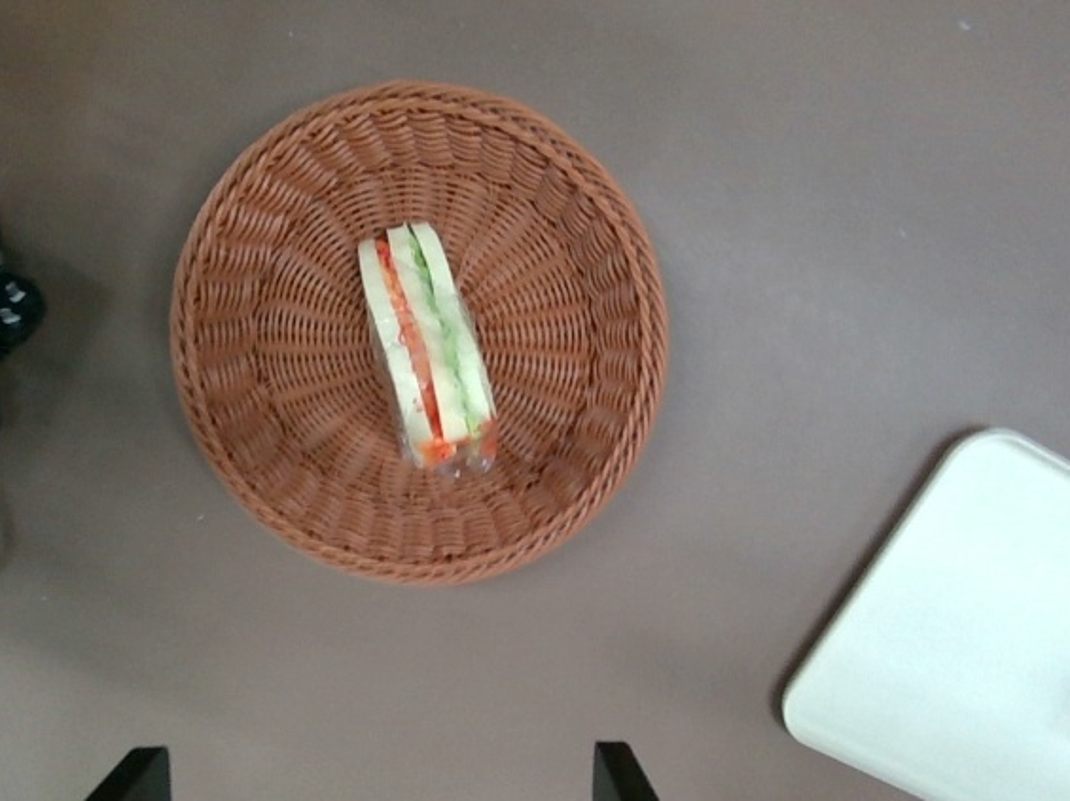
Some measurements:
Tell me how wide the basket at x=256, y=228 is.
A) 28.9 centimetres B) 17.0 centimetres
A
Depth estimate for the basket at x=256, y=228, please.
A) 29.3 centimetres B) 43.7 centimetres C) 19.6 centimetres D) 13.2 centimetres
B
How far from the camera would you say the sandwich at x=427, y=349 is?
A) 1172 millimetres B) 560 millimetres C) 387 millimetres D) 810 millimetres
C
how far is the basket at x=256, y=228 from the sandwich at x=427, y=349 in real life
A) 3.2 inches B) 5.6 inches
B
